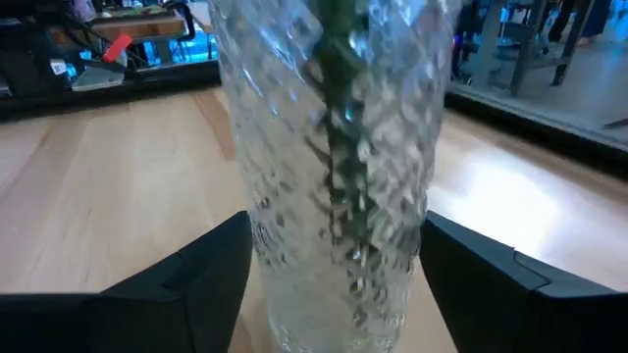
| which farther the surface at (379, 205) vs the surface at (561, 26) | surface at (561, 26) |
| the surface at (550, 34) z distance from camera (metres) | 2.9 |
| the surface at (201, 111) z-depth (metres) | 0.3 |
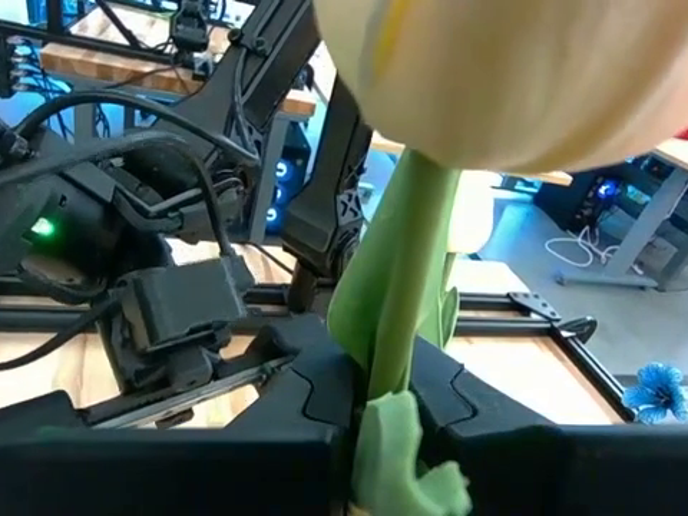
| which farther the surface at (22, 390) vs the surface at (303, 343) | surface at (22, 390) |
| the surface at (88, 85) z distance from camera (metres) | 1.2 |
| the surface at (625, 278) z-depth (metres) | 2.8 |
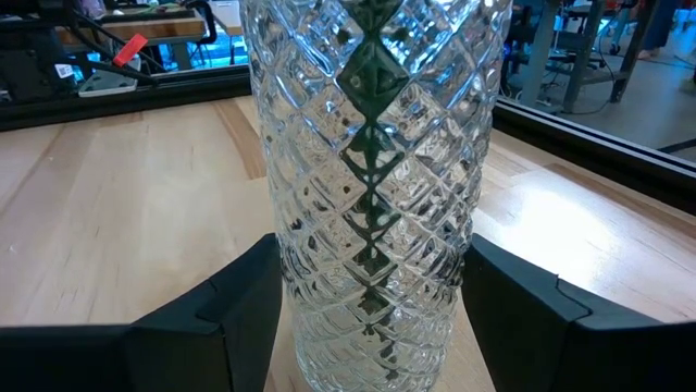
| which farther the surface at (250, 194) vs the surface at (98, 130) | surface at (98, 130) |
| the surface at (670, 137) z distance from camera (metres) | 2.3 |
